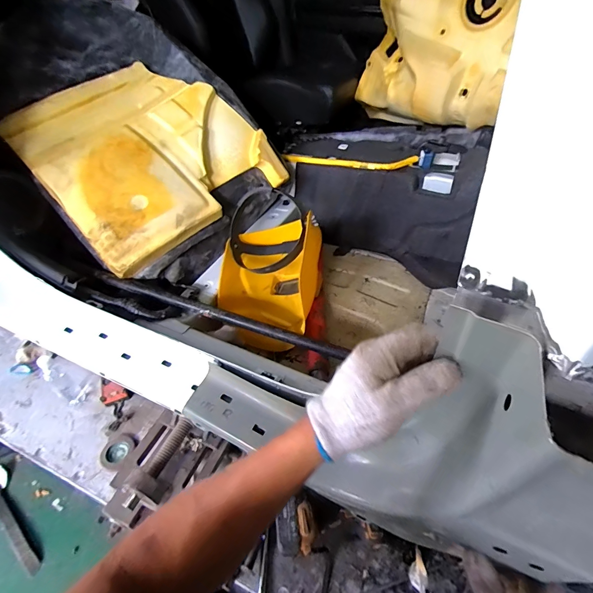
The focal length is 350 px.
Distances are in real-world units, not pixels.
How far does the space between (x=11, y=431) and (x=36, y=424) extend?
6.5 centimetres

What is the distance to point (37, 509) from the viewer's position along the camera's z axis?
1.443 metres

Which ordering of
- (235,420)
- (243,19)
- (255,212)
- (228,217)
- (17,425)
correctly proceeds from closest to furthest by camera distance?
(235,420) < (228,217) < (255,212) < (17,425) < (243,19)

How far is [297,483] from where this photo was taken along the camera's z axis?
306mm

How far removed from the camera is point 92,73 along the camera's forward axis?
93.5cm

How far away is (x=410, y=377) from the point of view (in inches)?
11.01

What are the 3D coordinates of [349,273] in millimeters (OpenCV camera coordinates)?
(146, -62, 949)

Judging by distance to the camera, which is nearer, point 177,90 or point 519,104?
point 519,104

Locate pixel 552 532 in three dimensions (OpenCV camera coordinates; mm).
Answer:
(186, 172, 253)

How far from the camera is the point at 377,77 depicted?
1202 millimetres

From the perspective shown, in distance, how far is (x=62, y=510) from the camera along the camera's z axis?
1.431 metres

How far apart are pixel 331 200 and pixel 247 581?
38.06 inches

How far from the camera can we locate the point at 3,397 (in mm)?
1164

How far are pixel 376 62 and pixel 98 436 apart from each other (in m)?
1.499

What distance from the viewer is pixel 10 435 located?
1.073 metres

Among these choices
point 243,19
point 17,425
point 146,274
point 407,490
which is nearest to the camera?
point 407,490

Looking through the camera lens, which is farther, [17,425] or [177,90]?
[17,425]

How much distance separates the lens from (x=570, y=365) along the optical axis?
0.210m

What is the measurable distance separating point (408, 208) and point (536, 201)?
728 mm

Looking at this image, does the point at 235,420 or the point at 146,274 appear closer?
the point at 235,420

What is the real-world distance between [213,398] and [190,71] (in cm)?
83.1

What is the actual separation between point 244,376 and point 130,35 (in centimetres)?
92.9

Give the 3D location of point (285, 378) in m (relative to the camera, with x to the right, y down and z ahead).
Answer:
(-0.019, 0.138, 0.587)
